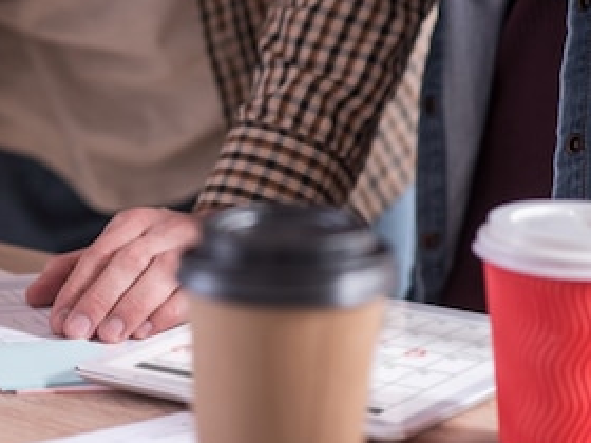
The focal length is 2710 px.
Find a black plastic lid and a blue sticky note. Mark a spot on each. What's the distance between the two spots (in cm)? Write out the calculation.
Black plastic lid: pixel (288, 258), depth ≈ 115.5 cm
Blue sticky note: pixel (32, 363), depth ≈ 148.0 cm
Gap in the image plane ≈ 11.2 cm
Depth gap = 148.0 − 115.5 = 32.5 cm
Straight-line distance = √(gap in the image plane² + depth gap²) = √(11.2² + 32.5²) = 34.4 cm
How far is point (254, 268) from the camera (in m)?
1.156
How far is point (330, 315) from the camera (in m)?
1.157
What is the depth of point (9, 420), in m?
1.401
